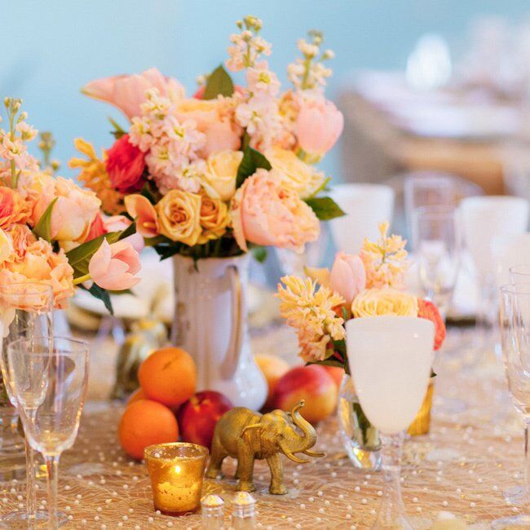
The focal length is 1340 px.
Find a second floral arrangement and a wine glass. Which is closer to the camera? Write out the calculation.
Second floral arrangement: pixel (219, 153), depth ≈ 148.7 cm
Wine glass: pixel (390, 390), depth ≈ 118.2 cm
Depths: 118.2 < 148.7
Answer: wine glass
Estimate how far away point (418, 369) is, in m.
1.18
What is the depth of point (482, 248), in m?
1.78
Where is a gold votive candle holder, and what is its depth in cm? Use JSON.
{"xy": [176, 476], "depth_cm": 130.2}
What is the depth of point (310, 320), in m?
1.36
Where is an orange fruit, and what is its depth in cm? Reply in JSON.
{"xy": [168, 376], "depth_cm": 146.3}
